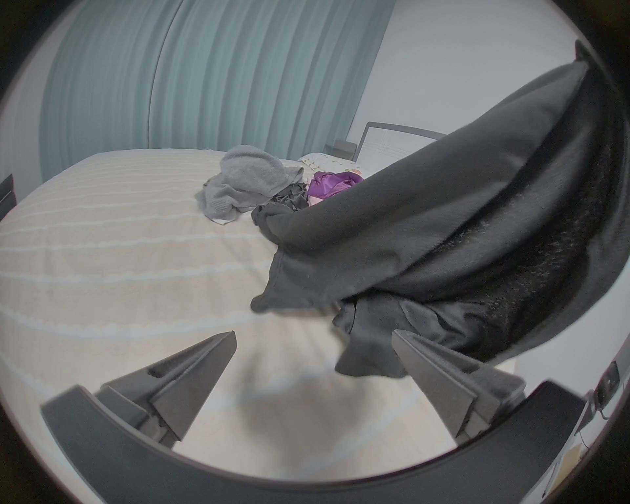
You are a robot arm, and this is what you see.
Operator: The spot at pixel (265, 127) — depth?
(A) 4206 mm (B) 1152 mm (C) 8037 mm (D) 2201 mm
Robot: B
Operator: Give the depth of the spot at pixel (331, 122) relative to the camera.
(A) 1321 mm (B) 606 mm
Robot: A
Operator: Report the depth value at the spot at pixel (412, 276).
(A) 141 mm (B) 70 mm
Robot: A
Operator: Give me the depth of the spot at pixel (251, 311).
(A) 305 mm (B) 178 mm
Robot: B
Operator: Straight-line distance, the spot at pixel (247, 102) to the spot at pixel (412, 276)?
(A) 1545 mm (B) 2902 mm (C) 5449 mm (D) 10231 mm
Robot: A
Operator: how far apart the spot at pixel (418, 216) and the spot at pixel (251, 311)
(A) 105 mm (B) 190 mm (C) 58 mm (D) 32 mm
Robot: B
